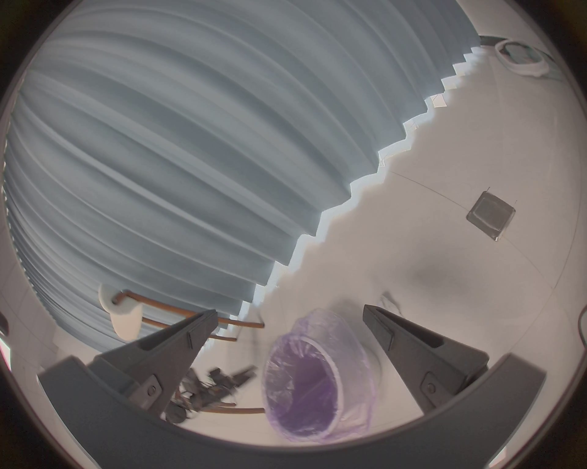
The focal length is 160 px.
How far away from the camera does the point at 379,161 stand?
1.944 ft

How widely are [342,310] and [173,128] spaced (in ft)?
2.68

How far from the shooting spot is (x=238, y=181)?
0.51m

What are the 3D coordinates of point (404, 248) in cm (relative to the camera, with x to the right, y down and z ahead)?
(32.5, 3.8, 40.4)

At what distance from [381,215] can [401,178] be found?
0.545ft

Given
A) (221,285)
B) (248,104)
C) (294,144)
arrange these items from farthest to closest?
1. (221,285)
2. (294,144)
3. (248,104)

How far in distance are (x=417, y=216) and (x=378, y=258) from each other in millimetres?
175

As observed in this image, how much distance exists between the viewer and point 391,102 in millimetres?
450

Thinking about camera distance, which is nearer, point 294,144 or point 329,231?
point 294,144

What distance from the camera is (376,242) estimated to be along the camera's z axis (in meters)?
0.49

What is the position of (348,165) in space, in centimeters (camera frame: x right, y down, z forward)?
(22.9, -29.3, 61.1)

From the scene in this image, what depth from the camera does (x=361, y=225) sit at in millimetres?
566

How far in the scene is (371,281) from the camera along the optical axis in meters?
0.45

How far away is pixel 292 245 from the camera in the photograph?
81.1 centimetres

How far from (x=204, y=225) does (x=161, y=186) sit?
223 mm

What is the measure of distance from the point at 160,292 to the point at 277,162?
0.97 meters

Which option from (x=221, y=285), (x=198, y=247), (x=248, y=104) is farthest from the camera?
(x=221, y=285)

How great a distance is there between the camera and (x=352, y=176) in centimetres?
64.7

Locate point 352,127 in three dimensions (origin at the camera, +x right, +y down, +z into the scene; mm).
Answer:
(220, -401, 500)

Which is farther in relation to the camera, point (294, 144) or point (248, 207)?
point (248, 207)

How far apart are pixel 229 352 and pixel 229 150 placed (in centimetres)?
119.2

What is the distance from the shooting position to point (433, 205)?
36.9 centimetres
